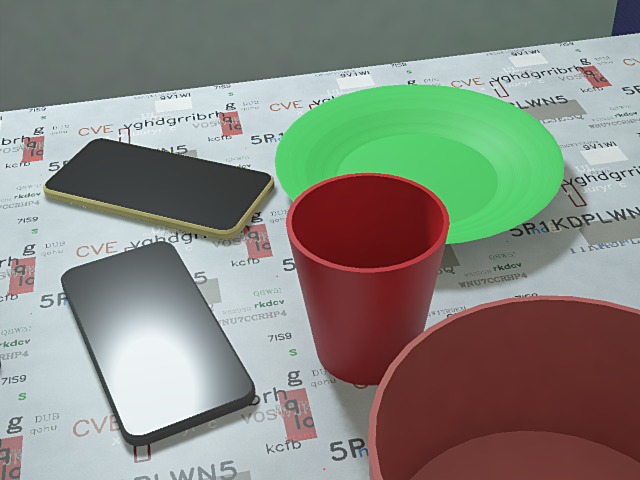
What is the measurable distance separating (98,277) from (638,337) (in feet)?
1.084

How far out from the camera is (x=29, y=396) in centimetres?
52.3

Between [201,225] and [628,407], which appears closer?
[628,407]

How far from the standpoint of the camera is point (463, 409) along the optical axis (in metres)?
0.466

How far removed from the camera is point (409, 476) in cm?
46.3

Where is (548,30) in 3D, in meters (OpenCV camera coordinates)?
(0.266, -0.244, 1.078)

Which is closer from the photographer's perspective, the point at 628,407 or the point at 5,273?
the point at 628,407

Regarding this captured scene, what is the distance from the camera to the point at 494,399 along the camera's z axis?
18.50 inches

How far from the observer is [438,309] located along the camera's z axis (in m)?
0.568

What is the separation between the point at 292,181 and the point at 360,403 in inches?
7.55

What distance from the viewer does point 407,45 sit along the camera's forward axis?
1055 millimetres

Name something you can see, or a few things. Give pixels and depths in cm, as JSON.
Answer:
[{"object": "cup", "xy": [366, 299], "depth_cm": 46.6}, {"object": "phone", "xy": [155, 343], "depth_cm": 54.1}]

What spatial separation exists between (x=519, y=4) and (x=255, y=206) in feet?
1.786

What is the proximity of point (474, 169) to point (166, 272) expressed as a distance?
239mm

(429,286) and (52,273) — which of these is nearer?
(429,286)

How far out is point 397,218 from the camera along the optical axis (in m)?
0.524

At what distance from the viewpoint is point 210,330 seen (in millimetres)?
548

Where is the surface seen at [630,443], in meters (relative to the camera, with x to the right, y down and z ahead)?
(0.157, 0.103, 0.467)
